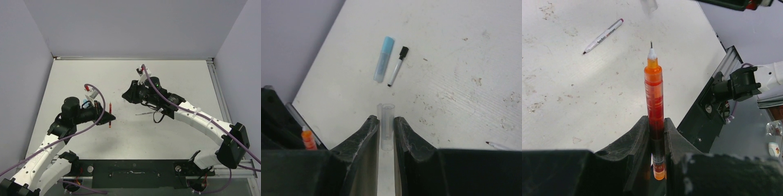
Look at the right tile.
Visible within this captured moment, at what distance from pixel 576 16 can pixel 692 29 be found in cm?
38.1

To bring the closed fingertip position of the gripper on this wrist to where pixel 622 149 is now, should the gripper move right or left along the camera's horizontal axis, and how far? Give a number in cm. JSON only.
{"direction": "left", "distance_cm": 1.7}

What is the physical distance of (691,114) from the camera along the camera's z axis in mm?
488

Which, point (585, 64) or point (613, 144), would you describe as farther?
point (585, 64)

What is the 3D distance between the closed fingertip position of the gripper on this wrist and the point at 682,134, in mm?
317

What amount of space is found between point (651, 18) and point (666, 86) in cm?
19.3

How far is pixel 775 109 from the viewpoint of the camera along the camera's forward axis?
0.852m

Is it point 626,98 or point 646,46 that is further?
point 646,46

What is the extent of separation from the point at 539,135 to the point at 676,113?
0.294 m

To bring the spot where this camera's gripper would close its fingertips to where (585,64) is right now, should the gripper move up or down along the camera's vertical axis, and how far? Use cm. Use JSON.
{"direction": "up", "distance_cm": 8.2}

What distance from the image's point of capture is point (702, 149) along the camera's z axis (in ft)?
1.568

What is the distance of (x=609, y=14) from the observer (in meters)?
0.398

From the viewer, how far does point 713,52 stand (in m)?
0.650

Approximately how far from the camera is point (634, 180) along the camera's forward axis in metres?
0.071

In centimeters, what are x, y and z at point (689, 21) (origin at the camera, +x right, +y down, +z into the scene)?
(12.6, -26.0, 59.4)

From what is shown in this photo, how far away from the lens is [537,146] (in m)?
0.266

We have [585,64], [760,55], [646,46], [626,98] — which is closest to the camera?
[585,64]

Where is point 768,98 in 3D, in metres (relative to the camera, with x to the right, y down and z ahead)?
(0.532, 0.001, 0.771)

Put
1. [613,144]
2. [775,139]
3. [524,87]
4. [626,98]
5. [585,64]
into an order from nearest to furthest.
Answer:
1. [613,144]
2. [524,87]
3. [585,64]
4. [626,98]
5. [775,139]

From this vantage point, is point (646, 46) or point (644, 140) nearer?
point (644, 140)

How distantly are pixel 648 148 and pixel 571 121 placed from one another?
22.8cm

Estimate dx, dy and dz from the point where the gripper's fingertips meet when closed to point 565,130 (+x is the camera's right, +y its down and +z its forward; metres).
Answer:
(-0.145, 0.034, 0.143)

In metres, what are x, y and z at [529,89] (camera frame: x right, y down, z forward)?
(-0.185, -0.013, 0.277)

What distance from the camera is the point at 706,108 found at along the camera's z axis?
52.8cm

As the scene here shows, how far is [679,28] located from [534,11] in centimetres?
37.8

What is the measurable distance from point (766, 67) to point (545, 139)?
501 millimetres

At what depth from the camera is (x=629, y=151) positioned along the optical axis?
78mm
